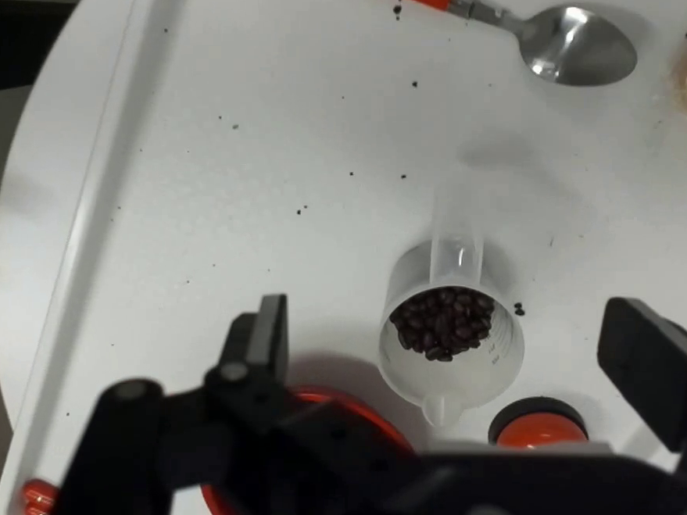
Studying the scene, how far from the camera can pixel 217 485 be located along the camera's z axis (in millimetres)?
118

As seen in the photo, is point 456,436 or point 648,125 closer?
point 648,125

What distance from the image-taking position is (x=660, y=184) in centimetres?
37.6

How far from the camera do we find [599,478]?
0.092 m

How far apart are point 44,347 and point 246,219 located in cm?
19.4

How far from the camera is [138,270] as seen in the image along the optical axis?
428 millimetres

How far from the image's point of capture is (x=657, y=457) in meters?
0.441

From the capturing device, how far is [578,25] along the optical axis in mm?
334

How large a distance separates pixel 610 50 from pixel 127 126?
0.304 meters

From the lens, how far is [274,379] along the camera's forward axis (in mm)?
115

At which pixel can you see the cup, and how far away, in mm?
(458, 378), 398 mm

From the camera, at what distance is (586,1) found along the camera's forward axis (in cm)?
34.0

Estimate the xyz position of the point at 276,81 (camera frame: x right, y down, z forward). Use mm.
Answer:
(-44, -114, 369)

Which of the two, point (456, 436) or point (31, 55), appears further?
point (31, 55)

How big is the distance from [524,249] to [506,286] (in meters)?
0.030

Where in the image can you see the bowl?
[342, 401]

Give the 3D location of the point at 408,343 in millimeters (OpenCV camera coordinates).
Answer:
(43, 57, 380)

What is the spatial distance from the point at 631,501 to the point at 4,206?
17.96 inches

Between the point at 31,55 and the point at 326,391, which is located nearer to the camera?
the point at 326,391
